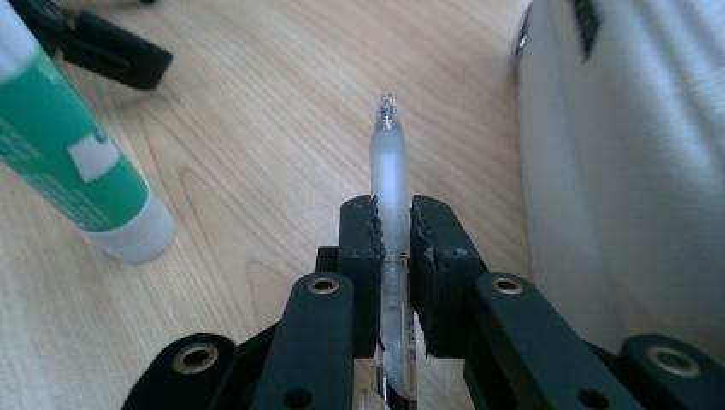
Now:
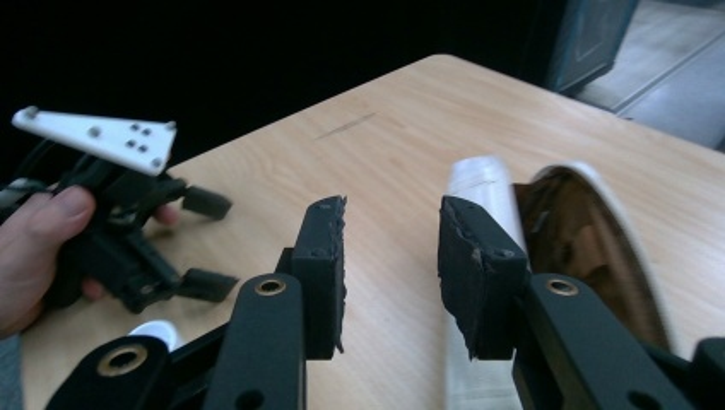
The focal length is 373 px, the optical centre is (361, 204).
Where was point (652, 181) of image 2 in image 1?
out of view
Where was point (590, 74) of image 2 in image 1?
out of view
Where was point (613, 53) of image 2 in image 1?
out of view
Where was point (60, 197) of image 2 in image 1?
out of view
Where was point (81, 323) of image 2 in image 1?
out of view
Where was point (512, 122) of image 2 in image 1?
out of view
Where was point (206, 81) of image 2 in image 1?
out of view
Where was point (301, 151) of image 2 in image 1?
out of view
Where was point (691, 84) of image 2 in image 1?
out of view
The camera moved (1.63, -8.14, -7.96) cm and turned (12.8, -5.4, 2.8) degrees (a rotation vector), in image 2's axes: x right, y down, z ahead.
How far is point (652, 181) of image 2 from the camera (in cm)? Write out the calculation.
Same point in image 1: out of view, so can't triangulate
Depth: about 34.9 cm
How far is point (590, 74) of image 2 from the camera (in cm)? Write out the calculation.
Same point in image 1: out of view, so can't triangulate
Depth: about 165.7 cm
